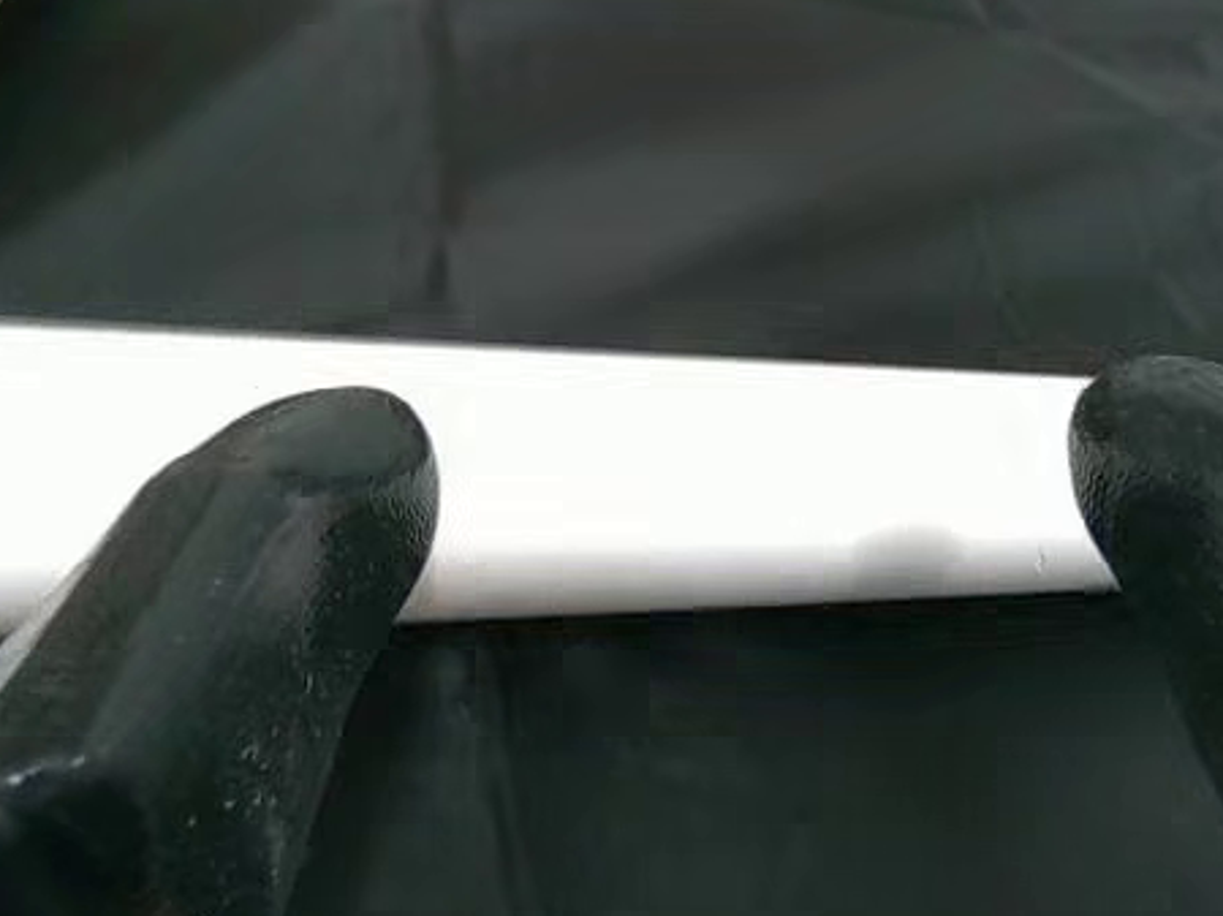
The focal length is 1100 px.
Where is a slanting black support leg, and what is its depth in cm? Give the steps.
Pixel: (224, 602)
Endpoints: (12, 639), (301, 852)
Span in the image = sqrt((301 - 12)**2 + (852 - 639)**2) = 359 px
Real span ~ 2.3 cm
Depth = focal length * real span / span in the image = 1100 * 2.3 / 359 = 7.0 cm
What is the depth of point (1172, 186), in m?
0.271
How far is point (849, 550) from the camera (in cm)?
12.7
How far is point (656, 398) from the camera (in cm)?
13.1
